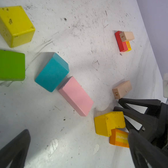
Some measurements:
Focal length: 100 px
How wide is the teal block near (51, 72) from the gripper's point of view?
about 29 millimetres

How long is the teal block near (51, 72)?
about 41 millimetres

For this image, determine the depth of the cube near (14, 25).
about 108 millimetres

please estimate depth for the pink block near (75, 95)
about 155 millimetres

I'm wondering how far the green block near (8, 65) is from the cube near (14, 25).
about 41 millimetres

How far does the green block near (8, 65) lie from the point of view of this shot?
about 109 millimetres

